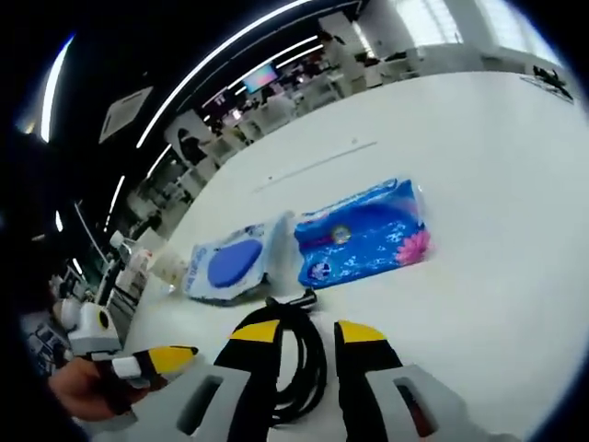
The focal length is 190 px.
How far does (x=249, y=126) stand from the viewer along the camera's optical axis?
2.544m

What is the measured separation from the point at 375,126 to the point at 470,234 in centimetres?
33.1

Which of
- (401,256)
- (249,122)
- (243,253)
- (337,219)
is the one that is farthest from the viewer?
(249,122)

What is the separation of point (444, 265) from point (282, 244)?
174 millimetres

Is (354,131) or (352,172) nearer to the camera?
(352,172)

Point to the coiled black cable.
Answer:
(296, 361)

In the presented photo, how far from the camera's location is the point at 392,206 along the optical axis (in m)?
0.171

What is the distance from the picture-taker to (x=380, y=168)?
10.10 inches

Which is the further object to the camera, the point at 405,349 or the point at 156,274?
the point at 156,274

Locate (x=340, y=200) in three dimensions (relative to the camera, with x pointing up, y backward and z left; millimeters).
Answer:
(39, -252, -49)

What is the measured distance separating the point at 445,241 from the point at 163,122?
5.723 m

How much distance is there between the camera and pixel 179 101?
330.3 centimetres

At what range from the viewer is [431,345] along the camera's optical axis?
0.096 meters

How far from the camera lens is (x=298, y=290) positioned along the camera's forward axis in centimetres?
19.0

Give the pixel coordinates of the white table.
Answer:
[479,230]

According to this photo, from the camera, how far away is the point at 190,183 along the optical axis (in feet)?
11.536

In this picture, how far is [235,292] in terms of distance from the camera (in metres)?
0.216

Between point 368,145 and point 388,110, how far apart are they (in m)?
0.196

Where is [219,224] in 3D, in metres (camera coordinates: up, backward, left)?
(0.012, -0.417, 0.193)
